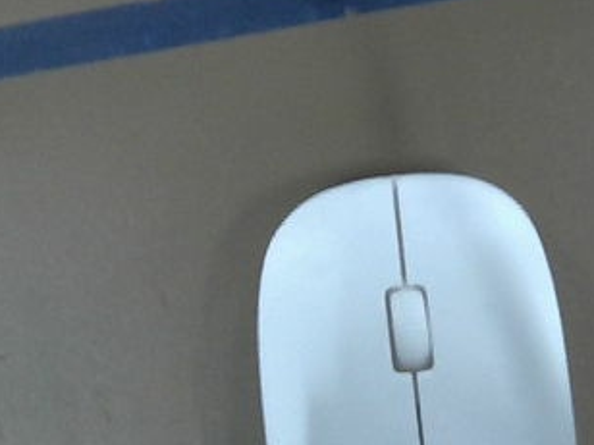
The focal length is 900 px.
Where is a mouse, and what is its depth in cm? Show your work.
Location: (417, 411)
Edges: (264, 437), (572, 409)
Size in the image = sqrt((572 - 264)^2 + (437 - 409)^2) = 309 px
True size: about 5.8 cm
Distance from the camera = focal length * true size / size in the image = 900 * 5.8 / 309 = 16.9 cm
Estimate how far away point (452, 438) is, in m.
0.17
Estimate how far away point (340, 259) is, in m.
0.17
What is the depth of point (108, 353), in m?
0.19
